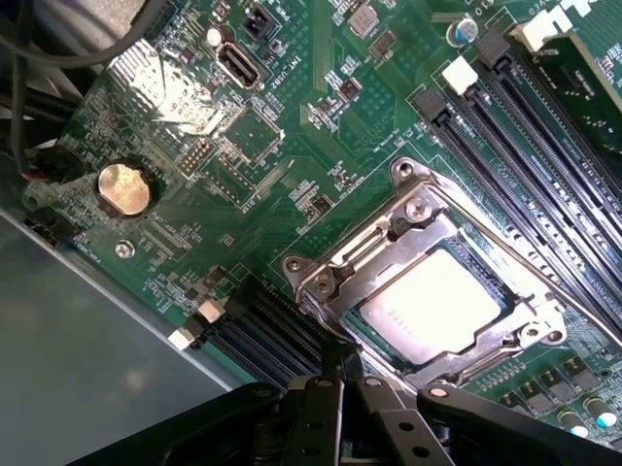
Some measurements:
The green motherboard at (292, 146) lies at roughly 13.5 centimetres from the camera.
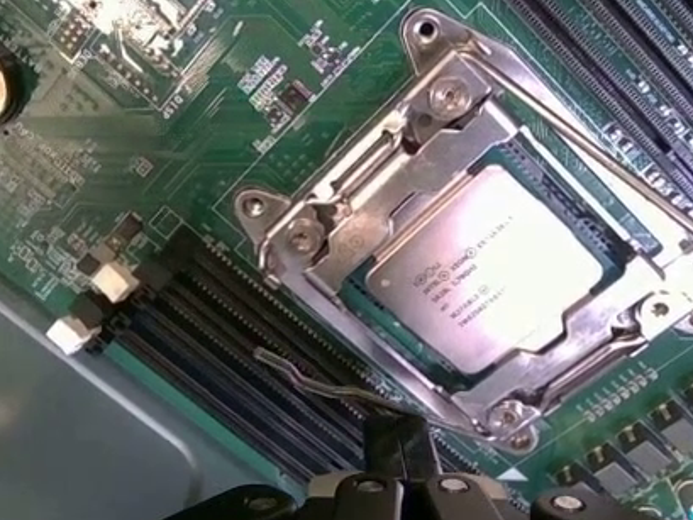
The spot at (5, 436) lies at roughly 15.3 centimetres from the camera.
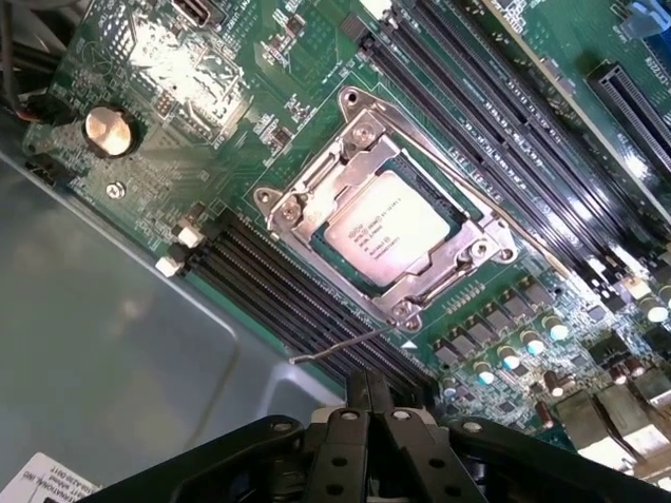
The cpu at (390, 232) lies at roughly 17.8 centimetres from the camera.
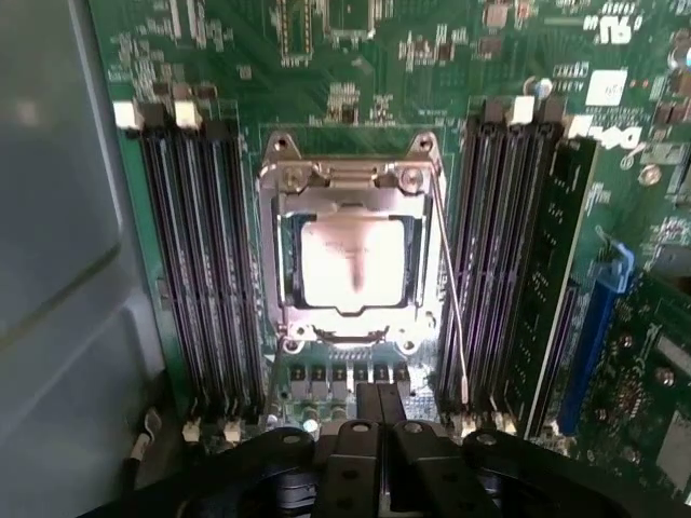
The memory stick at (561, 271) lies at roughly 15.7 centimetres from the camera.
